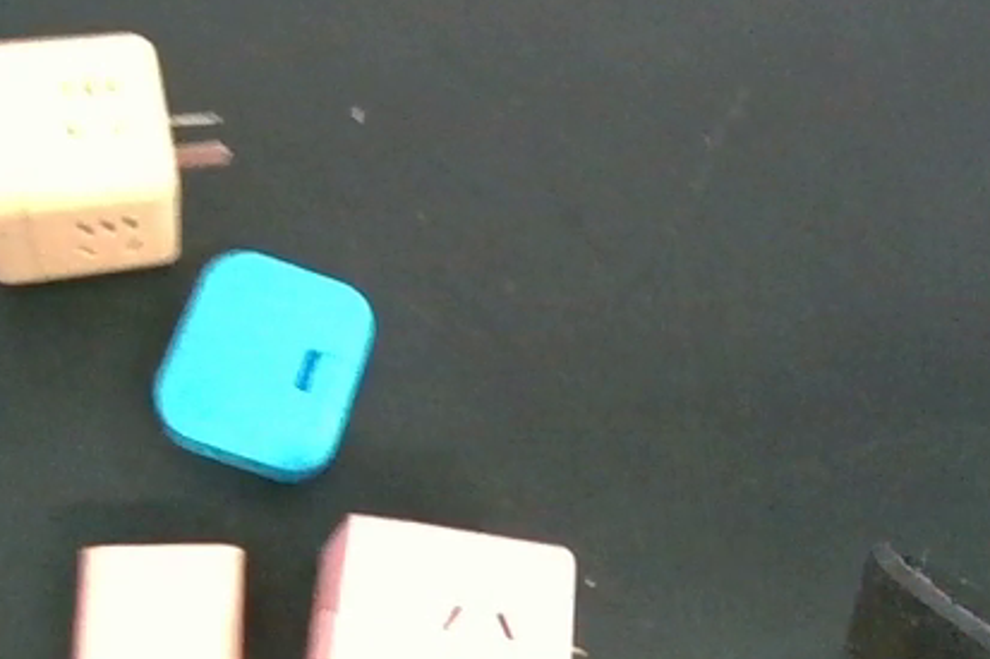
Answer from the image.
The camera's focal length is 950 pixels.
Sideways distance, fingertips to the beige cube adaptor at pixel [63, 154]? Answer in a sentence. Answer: The TCP must translate sideways to align with the beige cube adaptor at pixel [63, 154], by 10.1 cm to the left.
